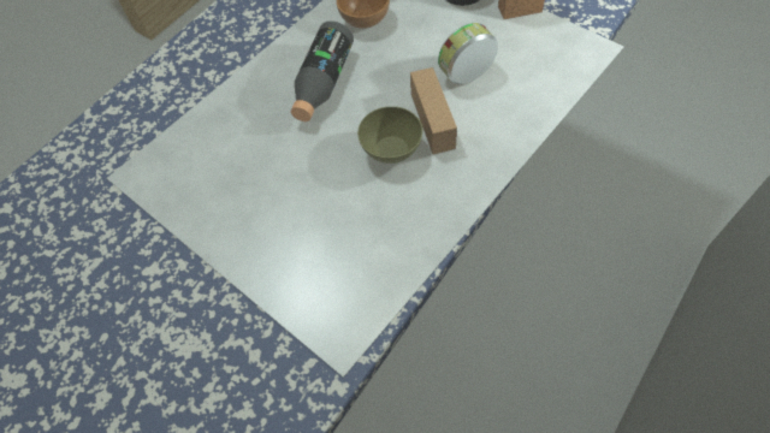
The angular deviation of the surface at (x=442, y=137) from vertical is 1°.
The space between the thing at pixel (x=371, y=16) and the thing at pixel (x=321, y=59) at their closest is 2.9 cm.
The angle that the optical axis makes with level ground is 59°.
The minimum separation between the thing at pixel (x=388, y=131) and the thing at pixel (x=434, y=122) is 0.8 cm.
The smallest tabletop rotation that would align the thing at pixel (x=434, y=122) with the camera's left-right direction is 76°.
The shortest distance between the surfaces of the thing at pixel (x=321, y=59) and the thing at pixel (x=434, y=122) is 10.6 cm.
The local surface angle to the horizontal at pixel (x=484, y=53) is 90°.
